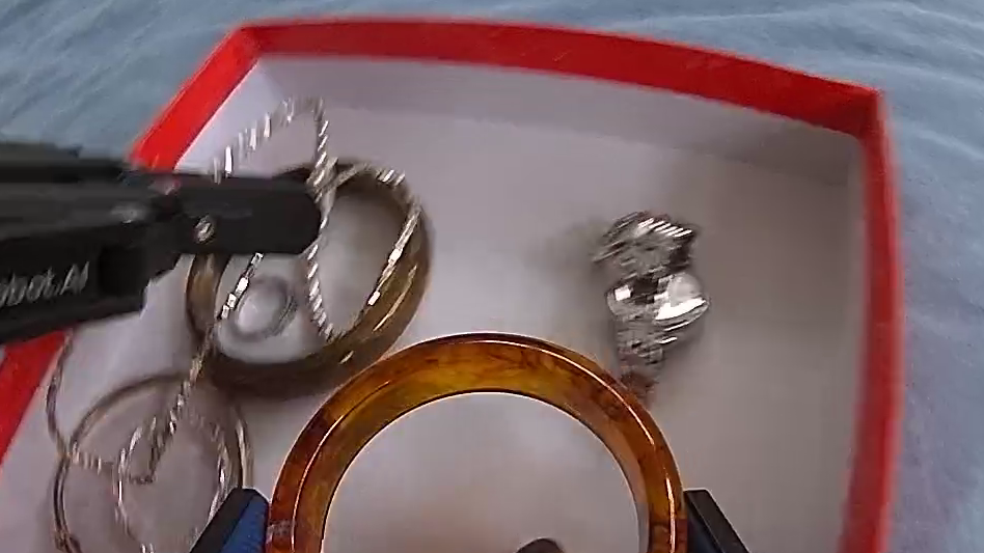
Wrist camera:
[request] How far is the red box at 875,285 from me, looking through this camera? Roughly is fine. Say it as you would aloud.
[reply] one hundred fourteen millimetres
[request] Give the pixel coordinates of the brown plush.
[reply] not visible
